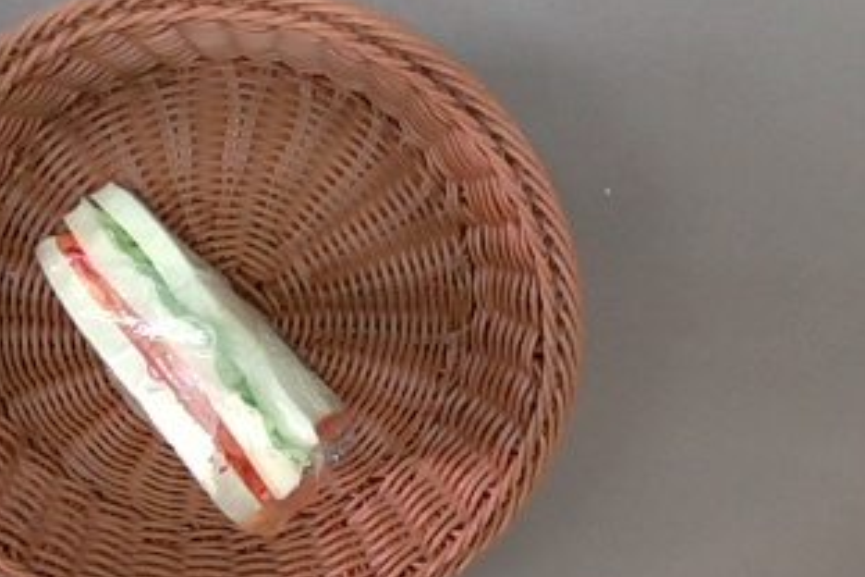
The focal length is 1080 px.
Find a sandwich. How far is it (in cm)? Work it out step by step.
Position in the image: (245, 417)
Edge pixels: (137, 404), (245, 304)
Apparent span = √((245 - 137)² + (404 - 304)²) = 147 px
Real span ≈ 5.5 cm
Depth = focal length × real span / apparent span = 1080 × 5.5 / 147 = 40.4 cm
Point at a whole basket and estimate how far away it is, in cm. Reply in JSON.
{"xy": [306, 142], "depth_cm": 45.6}
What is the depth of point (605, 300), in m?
0.497
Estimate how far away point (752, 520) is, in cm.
53.2
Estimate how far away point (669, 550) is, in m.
0.536
